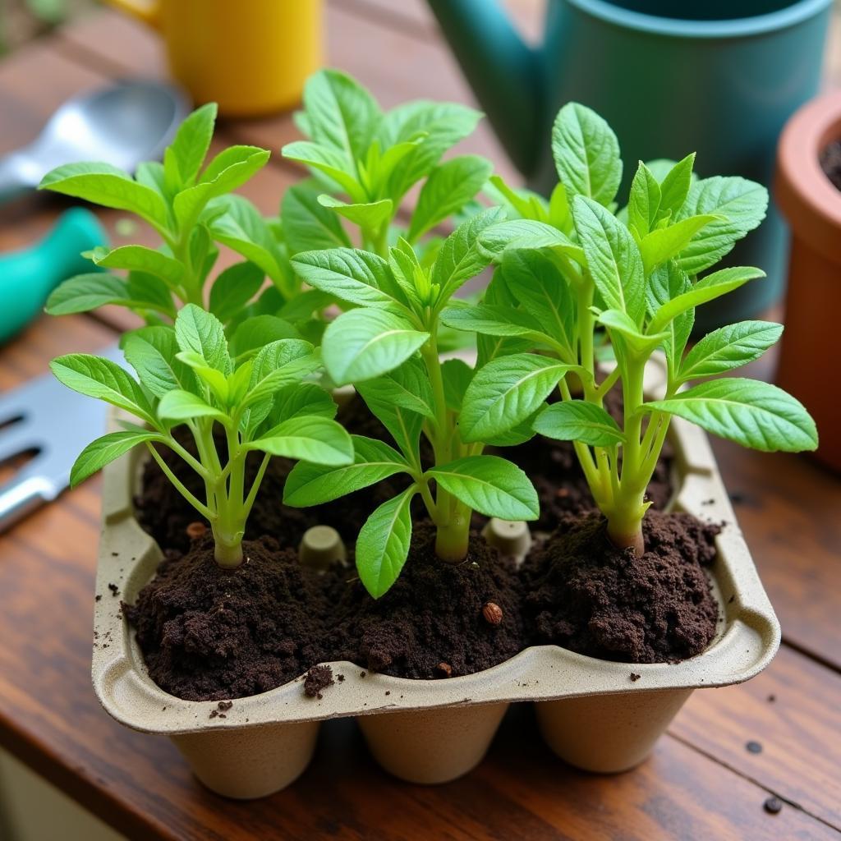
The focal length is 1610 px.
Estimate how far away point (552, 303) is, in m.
0.391
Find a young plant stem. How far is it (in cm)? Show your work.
Location: (443, 450)
Endpoints: (430, 325), (454, 562)
Size in the image = √((454 − 430)² + (562 − 325)²) = 238 px
True size ≈ 5.9 cm
Depth = focal length × true size / size in the image = 1610 × 5.9 / 238 = 39.9 cm
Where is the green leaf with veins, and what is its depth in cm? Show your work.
Location: (744, 414)
Endpoints: (645, 404), (816, 432)
Size in the image = √((816 − 645)² + (432 − 404)²) = 173 px
True size ≈ 3.9 cm
Depth = focal length × true size / size in the image = 1610 × 3.9 / 173 = 36.3 cm
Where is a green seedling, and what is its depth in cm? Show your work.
Location: (623, 309)
Endpoints: (583, 107), (640, 551)
Size in the image = √((640 − 583)² + (551 − 107)²) = 448 px
True size ≈ 10.7 cm
Depth = focal length × true size / size in the image = 1610 × 10.7 / 448 = 38.5 cm
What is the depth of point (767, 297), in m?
0.569
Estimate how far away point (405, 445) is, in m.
0.401
